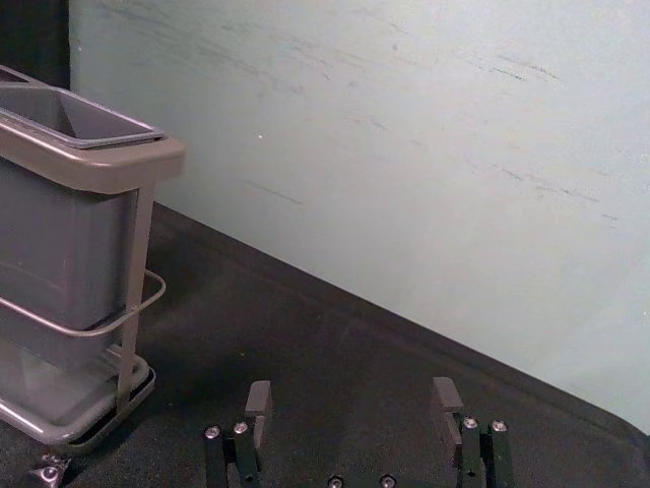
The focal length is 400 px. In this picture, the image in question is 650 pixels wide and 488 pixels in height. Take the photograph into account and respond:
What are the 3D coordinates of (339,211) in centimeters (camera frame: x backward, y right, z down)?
(-72.1, 2.8, -5.9)

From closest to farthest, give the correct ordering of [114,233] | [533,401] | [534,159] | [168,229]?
[114,233] → [533,401] → [168,229] → [534,159]

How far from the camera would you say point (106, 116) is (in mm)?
186

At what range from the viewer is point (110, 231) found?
0.576 ft

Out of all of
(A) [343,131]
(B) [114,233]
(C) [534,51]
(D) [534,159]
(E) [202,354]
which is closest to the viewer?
(B) [114,233]

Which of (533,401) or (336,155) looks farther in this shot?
(336,155)

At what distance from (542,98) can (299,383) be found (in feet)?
1.723

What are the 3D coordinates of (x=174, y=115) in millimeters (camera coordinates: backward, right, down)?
(-757, -286, -246)

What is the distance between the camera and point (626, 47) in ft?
1.692

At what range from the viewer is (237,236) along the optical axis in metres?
0.803

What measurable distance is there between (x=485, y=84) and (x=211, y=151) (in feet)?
1.600

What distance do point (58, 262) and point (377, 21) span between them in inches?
22.94

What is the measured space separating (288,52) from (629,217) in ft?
1.898

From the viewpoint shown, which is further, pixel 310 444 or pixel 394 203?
pixel 394 203

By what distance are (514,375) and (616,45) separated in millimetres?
454

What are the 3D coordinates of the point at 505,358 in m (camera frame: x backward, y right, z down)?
(-0.714, 0.325, 0.204)

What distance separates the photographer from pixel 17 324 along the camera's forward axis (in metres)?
0.190

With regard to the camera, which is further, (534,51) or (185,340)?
(534,51)

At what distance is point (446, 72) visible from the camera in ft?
1.942

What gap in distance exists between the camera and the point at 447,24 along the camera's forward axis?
1.872 feet

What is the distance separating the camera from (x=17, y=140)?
0.139 m

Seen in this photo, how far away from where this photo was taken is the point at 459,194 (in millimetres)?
646

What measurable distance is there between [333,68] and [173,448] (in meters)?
0.583
